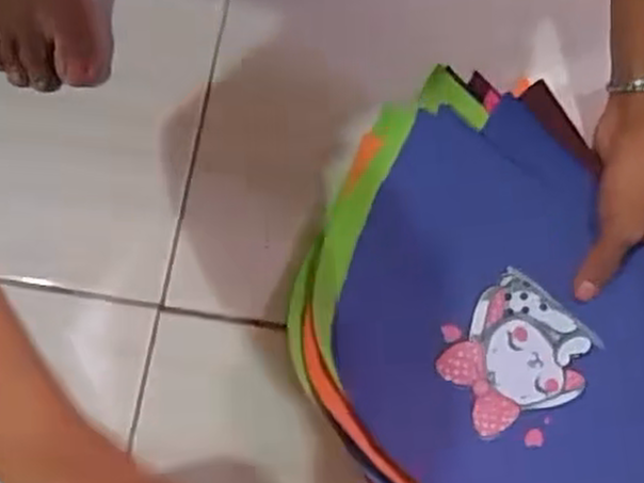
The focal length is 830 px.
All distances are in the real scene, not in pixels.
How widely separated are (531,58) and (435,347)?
8.37 inches

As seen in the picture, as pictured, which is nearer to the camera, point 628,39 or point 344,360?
point 628,39

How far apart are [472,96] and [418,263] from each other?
11.3 cm

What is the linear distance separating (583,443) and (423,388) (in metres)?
0.105

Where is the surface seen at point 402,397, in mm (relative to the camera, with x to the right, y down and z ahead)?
(51, 99, 523)

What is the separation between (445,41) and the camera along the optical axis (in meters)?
0.588

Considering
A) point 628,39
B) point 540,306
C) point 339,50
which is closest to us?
point 628,39

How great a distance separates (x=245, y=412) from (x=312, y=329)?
0.240 ft

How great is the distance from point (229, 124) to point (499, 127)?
0.194 m

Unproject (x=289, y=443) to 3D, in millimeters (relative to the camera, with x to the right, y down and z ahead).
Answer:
(-20, 131, 547)

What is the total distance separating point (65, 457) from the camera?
0.395 metres

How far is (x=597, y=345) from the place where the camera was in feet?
1.646

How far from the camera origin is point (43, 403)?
0.395 meters

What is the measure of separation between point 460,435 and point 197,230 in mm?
222

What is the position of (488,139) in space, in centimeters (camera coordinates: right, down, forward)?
(10.6, -6.5, 51.6)

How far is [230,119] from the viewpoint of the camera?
59.7 cm

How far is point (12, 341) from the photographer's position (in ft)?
1.292

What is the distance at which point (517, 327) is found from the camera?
0.516 metres

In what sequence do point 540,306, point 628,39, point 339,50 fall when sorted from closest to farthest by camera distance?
point 628,39 < point 540,306 < point 339,50

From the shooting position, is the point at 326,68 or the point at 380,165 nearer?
the point at 380,165

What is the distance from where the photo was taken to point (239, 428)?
0.555 metres

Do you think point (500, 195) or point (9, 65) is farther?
point (9, 65)

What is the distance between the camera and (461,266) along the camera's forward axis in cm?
52.8
